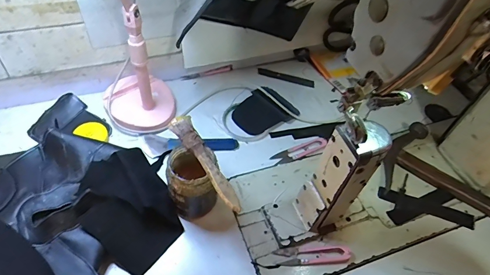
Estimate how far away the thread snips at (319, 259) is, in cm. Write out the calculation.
Edges: (275, 254), (350, 250)
Physical size parallel to the image plane: about 9.6 cm
Size in pixels = sqrt((350 - 275)^2 + (254 - 250)^2) = 75 px
Focal length: about 340 px
Distance from the camera = focal length * physical size / size in pixels = 340 * 9.6 / 75 = 43.5 cm
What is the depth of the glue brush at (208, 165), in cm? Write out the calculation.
Edges: (173, 119), (241, 210)
Physical size parallel to the image plane: about 13.5 cm
Size in pixels = sqrt((241 - 173)^2 + (210 - 119)^2) = 114 px
Distance from the camera = focal length * physical size / size in pixels = 340 * 13.5 / 114 = 40.3 cm
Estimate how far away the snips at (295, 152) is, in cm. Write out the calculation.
Edges: (270, 159), (327, 140)
Physical size parallel to the image plane: about 9.7 cm
Size in pixels = sqrt((327 - 270)^2 + (159 - 140)^2) = 60 px
Distance from the camera = focal length * physical size / size in pixels = 340 * 9.7 / 60 = 55.0 cm
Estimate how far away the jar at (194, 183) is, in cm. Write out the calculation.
Edges: (172, 149), (205, 215)
Physical size parallel to the image plane: about 9.6 cm
Size in pixels = sqrt((205 - 172)^2 + (215 - 149)^2) = 74 px
Distance from the camera = focal length * physical size / size in pixels = 340 * 9.6 / 74 = 44.1 cm
